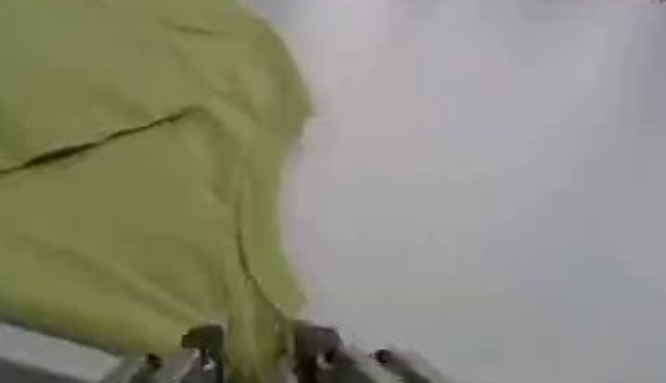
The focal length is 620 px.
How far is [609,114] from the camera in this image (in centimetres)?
46.2

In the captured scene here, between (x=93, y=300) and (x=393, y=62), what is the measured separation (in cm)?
29.0

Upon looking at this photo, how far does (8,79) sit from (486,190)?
0.868 ft

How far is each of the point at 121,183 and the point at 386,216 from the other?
12.9 centimetres

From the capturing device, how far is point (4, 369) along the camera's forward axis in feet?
0.66

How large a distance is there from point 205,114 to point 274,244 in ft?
0.33

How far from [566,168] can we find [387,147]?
4.43 inches

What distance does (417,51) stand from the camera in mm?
468

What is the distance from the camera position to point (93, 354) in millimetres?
211

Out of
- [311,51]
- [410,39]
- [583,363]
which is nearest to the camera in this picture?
[583,363]

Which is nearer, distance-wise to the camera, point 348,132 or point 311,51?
point 348,132

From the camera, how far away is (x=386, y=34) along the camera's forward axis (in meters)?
0.48

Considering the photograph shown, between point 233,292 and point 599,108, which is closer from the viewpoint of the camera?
point 233,292

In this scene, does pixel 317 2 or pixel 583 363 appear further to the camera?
pixel 317 2

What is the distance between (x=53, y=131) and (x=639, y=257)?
0.30m

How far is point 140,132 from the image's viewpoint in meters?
0.31

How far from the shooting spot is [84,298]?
22.1 cm

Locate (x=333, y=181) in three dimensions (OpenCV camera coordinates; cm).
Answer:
(-0.1, -0.5, 32.1)

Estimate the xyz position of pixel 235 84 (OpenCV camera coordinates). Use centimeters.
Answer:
(-5.8, -6.3, 36.3)

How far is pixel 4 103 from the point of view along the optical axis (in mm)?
292

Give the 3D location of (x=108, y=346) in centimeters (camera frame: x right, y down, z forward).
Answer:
(-8.3, 5.7, 21.7)

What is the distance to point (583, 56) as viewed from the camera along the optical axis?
0.54 metres

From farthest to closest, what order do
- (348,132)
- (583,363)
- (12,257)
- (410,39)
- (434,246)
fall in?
(410,39) > (348,132) > (434,246) > (583,363) > (12,257)
